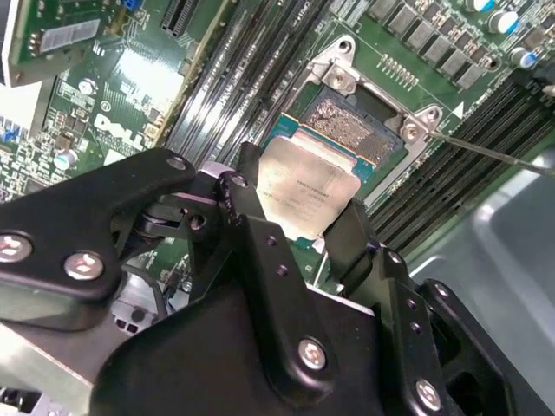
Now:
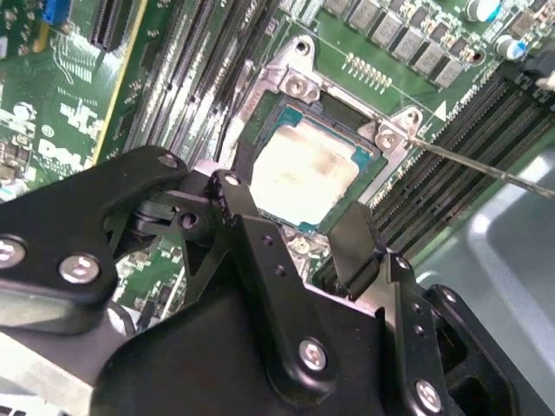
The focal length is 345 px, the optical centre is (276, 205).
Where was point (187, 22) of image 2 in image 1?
[248, 16]
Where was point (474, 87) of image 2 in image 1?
[489, 90]
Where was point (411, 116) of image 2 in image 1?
[432, 113]
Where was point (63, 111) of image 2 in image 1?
[123, 89]
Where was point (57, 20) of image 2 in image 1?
[134, 7]
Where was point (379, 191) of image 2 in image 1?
[397, 179]
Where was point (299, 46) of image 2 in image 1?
[342, 44]
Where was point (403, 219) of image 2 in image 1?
[417, 206]
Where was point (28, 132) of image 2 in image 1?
[87, 106]
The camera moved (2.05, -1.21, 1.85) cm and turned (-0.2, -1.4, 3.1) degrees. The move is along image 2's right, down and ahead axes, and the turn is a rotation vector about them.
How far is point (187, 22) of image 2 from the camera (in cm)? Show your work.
Match in image 1: (248, 16)
Lens distortion: small
With the camera's turn undone = (248, 16) rotated by (0.2, 1.4, -3.1) degrees = (246, 16)
Shift in x = 246 - 187 = 59 px
Pixels from centre = 246 - 276 = -30 px
Depth = (focal length * move right - pixels from centre * move ahead) / shift = (345 * 2.05 - (-30) * 1.85) / 59 = (707.25 - (-55.5)) / 59 = 762.75 / 59 = 12.9 cm
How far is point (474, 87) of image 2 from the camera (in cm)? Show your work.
Match in image 1: (489, 90)
Lens distortion: small
With the camera's turn undone = (489, 90) rotated by (0.2, 1.4, -3.1) degrees = (494, 75)
Shift in x = 494 - 474 = 20 px
Pixels from centre = 494 - 276 = 218 px
Depth = (focal length * move right - pixels from centre * move ahead) / shift = (345 * 2.05 - 218 * 1.85) / 20 = (707.25 - 403.3) / 20 = 303.95 / 20 = 15.2 cm
